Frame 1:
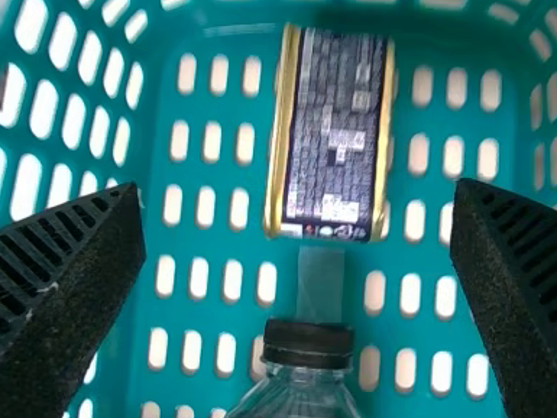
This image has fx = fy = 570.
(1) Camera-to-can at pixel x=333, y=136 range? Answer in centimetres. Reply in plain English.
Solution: The depth of the can at pixel x=333, y=136 is 24.3 cm.
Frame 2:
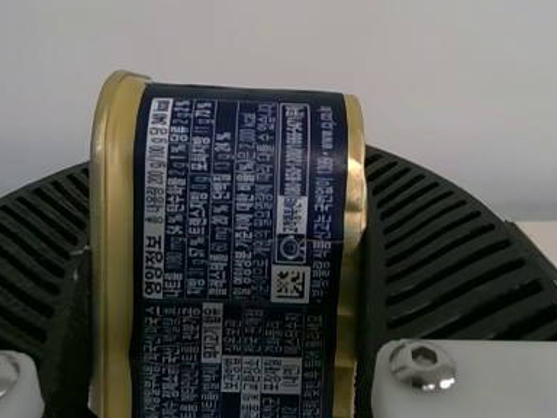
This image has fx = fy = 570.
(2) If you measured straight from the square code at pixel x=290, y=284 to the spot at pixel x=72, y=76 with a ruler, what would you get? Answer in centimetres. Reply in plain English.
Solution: The distance from the square code at pixel x=290, y=284 to the spot at pixel x=72, y=76 is 29.5 cm.
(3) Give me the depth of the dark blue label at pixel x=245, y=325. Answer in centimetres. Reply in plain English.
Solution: The z-distance from the camera to the dark blue label at pixel x=245, y=325 is 10.4 cm.
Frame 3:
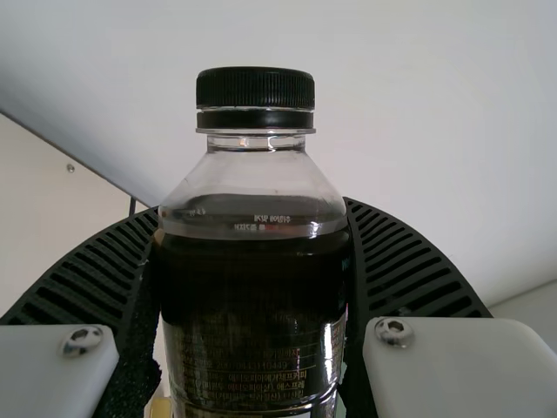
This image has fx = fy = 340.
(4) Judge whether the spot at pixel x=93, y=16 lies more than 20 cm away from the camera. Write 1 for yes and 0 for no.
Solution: 1
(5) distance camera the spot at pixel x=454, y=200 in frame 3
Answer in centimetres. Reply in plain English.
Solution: From the lens, the spot at pixel x=454, y=200 in frame 3 is about 73.9 cm away.
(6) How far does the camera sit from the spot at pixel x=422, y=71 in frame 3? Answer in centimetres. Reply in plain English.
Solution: The distance between the lens and the spot at pixel x=422, y=71 in frame 3 is 48.8 cm.
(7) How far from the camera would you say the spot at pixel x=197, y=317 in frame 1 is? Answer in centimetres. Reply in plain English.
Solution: The depth of the spot at pixel x=197, y=317 in frame 1 is 29.9 cm.
